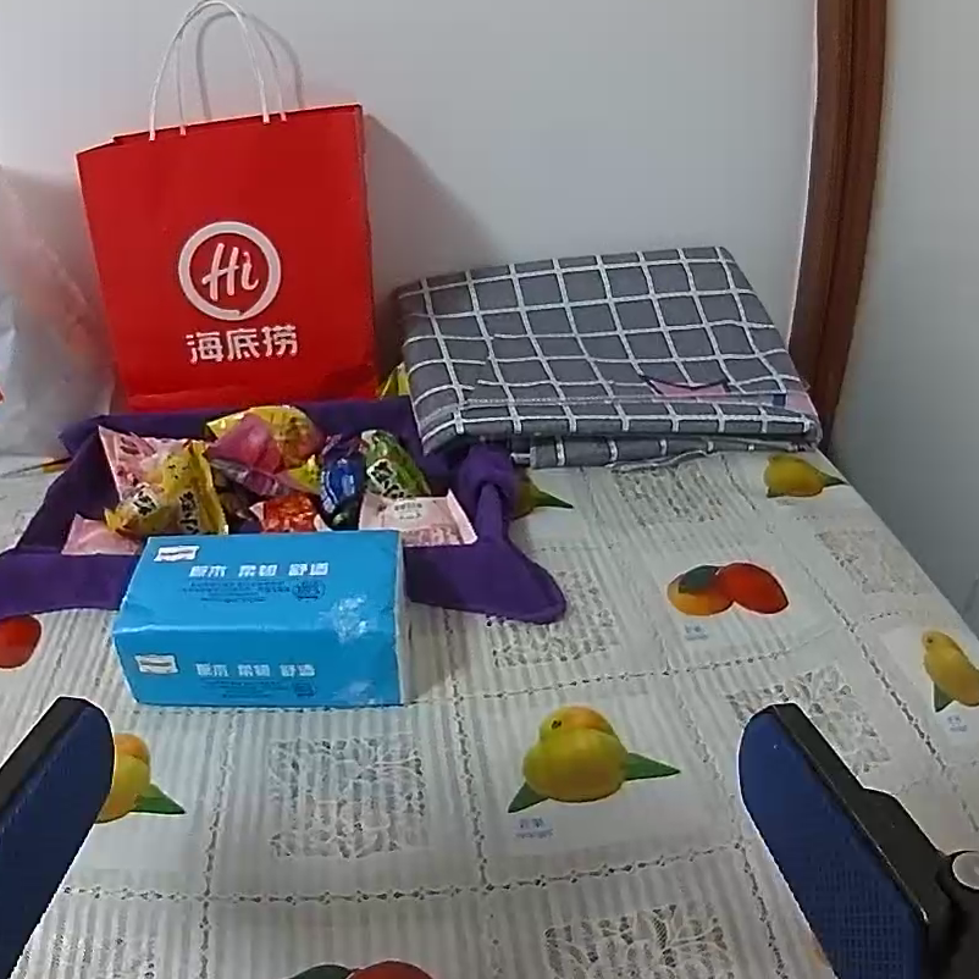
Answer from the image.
Is the red paper bag at (232, 231) lost if only the left half of the frame is kept?

no

If both were moved onto an empty tray, which would take up more of its surface, the grey checked cloth at (632, 358) or the blue tissue pack at (280, 617)?

the grey checked cloth

